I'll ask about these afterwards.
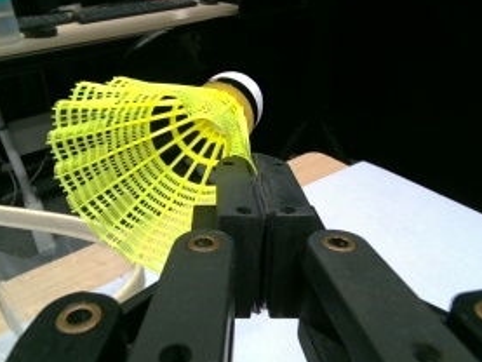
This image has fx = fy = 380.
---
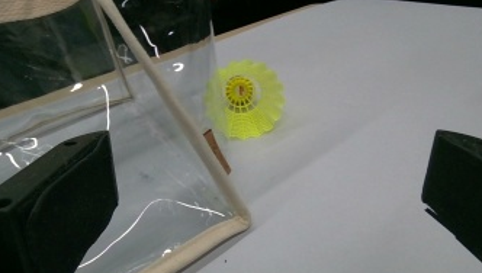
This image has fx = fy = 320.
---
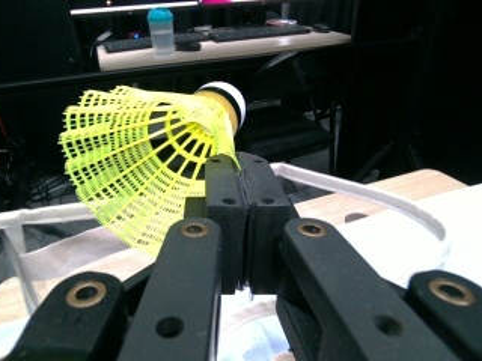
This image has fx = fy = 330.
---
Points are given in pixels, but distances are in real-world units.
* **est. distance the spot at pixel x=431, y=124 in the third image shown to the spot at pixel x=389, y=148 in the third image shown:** 18.6 cm
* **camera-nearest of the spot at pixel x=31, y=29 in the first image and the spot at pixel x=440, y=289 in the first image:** the spot at pixel x=440, y=289 in the first image
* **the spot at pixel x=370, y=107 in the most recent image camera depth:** 142.0 cm
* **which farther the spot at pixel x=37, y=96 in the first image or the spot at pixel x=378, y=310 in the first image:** the spot at pixel x=37, y=96 in the first image
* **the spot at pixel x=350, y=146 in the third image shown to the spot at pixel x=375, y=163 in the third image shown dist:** 13.5 cm
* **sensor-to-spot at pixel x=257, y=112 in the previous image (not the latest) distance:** 27.1 cm
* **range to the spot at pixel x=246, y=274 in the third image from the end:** 8.4 cm
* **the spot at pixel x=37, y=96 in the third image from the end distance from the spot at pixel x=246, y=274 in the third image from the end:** 168.6 cm
